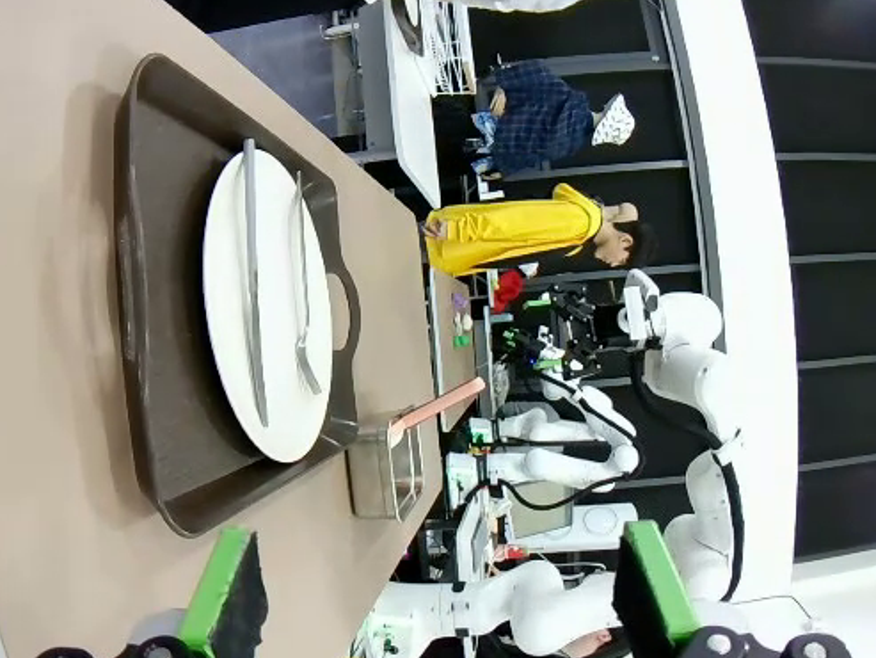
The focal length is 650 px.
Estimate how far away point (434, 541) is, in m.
2.717
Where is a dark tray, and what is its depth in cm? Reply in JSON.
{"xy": [169, 440], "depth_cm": 37.5}
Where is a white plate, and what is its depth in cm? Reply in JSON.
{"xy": [278, 304], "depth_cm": 54.1}
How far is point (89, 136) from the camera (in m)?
0.310
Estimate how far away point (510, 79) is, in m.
3.040
